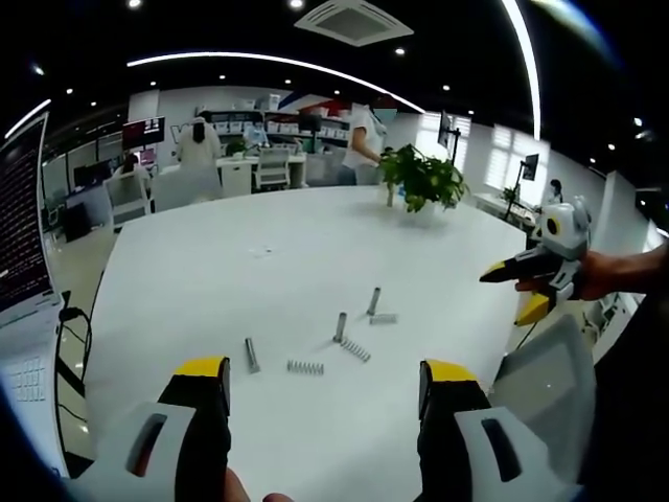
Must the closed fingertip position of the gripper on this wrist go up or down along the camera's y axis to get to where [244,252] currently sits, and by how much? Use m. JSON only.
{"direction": "up", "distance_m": 0.081}

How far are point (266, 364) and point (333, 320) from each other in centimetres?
14.5

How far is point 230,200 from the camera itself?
0.966 metres

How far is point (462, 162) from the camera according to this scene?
448.5cm

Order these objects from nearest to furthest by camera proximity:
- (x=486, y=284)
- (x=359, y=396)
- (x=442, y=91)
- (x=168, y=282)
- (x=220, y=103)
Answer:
(x=359, y=396) → (x=168, y=282) → (x=486, y=284) → (x=442, y=91) → (x=220, y=103)

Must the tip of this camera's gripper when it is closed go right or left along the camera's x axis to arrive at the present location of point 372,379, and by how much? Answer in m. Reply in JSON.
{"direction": "right", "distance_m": 0.059}

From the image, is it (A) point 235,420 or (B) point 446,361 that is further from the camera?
(B) point 446,361

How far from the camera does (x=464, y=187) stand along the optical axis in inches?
30.71

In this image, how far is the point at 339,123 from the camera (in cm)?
527.1

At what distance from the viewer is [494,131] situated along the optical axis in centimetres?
355.6

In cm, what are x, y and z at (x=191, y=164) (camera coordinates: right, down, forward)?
(-149.3, -104.9, 190.6)

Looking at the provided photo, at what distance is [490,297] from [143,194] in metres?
2.509

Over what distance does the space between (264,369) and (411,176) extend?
2.662 ft

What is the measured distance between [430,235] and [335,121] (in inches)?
225.32

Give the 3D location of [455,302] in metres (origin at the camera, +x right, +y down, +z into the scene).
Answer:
(0.296, 0.098, 0.452)

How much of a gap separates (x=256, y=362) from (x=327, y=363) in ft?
0.344

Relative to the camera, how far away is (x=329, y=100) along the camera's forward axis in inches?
209.29

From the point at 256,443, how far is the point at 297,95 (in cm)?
676.6

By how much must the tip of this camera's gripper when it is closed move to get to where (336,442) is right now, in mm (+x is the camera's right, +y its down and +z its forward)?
(5, 157, 81)

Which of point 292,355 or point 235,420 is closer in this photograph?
point 235,420

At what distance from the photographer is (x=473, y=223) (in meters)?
1.108

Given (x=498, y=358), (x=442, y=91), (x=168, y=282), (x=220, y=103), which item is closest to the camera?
(x=498, y=358)

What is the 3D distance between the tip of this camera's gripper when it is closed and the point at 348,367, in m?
0.209

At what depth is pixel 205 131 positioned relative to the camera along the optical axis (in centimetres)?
182.9

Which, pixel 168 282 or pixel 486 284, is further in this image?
pixel 486 284

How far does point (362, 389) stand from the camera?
26.7 cm

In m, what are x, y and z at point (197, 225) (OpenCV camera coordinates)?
(-0.471, -0.127, 0.683)
